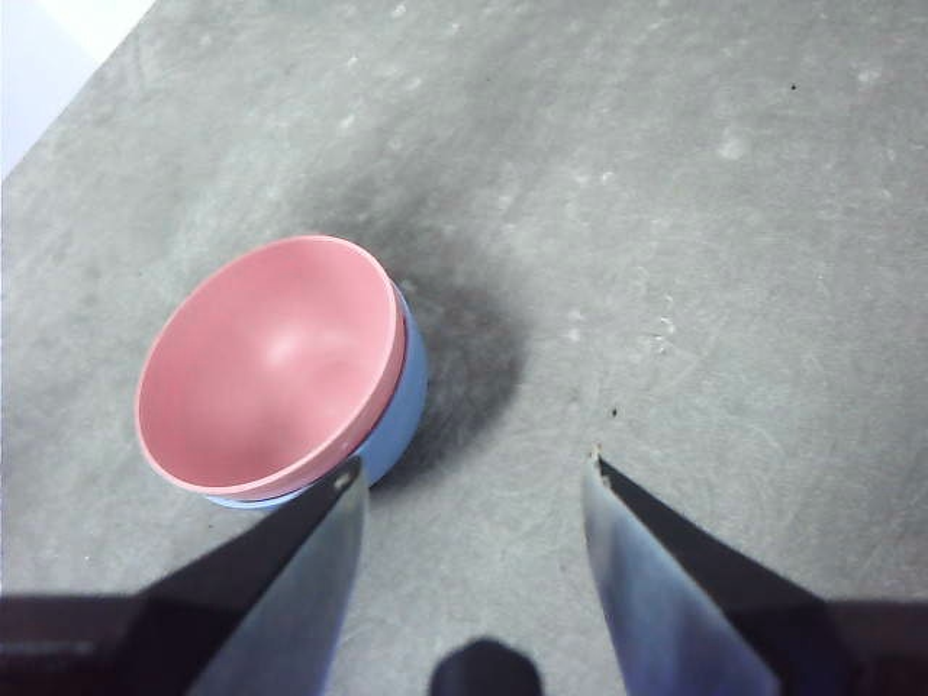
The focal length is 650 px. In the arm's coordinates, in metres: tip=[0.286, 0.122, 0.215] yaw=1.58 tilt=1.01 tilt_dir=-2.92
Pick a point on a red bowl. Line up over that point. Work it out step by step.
Red bowl: pixel (268, 363)
Spot straight below the gripper: (617, 654)
Offset right in the image: about -0.194 m
Offset up in the image: about 0.174 m
Image right, in the arm's axes = (cos(yaw), sin(yaw)) = (cos(1.58), sin(1.58)) = (-0.009, 1.000)
Image up, in the arm's axes = (-sin(yaw), cos(yaw)) = (-1.000, -0.009)
Move = offset right * image right + offset up * image up = -0.194 * (-0.009, 1.000) + 0.174 * (-1.000, -0.009) = (-0.172, -0.196) m
Goal = tip + move = (0.286, 0.122) + (-0.172, -0.196) = (0.114, -0.074) m
Length of the move = sqrt((-0.172)^2 + (-0.196)^2) = 0.261 m
Lined up before moving (within 0.02 m)? 0.261 >= 0.02, so no
